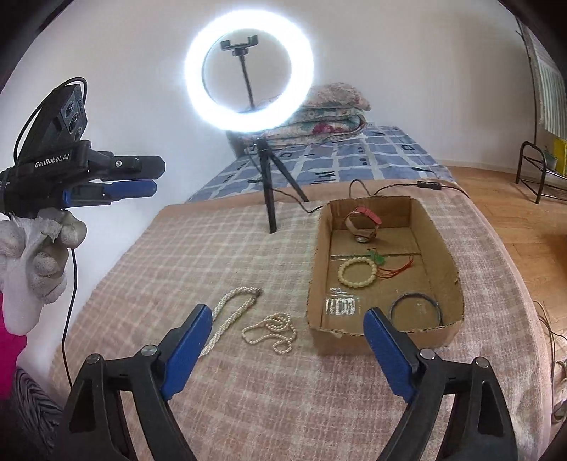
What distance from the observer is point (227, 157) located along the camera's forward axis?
112.1 cm

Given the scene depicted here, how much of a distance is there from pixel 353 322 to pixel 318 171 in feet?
1.992

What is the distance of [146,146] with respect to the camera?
610 mm

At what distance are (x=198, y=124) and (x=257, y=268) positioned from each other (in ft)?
2.851

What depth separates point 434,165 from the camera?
0.591 m

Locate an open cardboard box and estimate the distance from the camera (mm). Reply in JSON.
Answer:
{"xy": [443, 255], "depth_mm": 226}

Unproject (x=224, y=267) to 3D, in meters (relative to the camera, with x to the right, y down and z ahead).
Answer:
(-0.114, 0.038, 0.397)

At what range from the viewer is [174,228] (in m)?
0.592

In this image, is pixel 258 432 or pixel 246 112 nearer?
pixel 258 432

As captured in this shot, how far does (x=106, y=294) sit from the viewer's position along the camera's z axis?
0.412 meters

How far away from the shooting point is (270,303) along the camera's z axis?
0.308 metres

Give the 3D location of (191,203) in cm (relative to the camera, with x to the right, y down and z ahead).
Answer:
(-32.5, -15.1, 70.2)

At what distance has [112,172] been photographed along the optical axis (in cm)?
11.3

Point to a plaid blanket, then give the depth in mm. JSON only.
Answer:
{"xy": [248, 390], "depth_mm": 211}

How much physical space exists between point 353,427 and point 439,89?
1816mm

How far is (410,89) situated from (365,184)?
48.78 inches

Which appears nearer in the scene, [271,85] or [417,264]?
[417,264]

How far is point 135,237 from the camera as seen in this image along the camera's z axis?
1.995 feet

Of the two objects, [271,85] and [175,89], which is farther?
[271,85]
